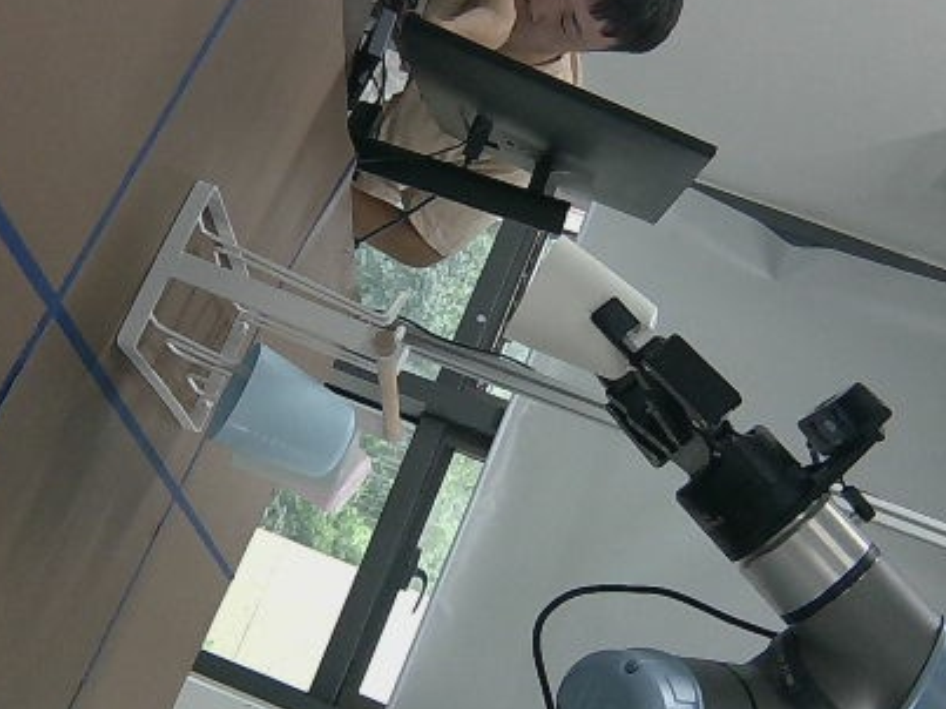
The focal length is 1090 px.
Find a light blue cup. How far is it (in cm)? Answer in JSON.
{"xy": [282, 421], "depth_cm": 72.8}
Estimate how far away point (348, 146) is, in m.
1.125
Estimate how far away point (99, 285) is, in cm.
67.0
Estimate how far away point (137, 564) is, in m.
0.953
